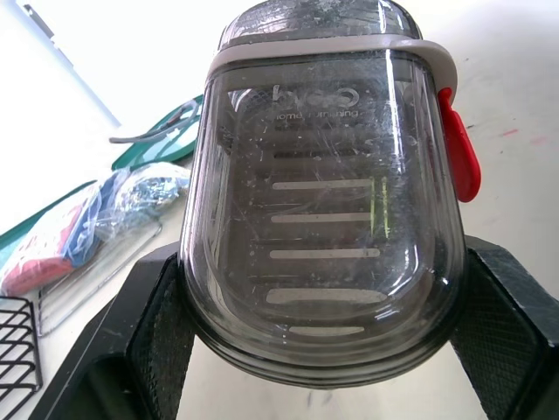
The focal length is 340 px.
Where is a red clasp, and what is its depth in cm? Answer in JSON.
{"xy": [458, 149], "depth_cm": 9.1}
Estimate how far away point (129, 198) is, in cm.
36.9
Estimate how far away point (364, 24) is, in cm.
9.4
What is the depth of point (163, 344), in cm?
6.9
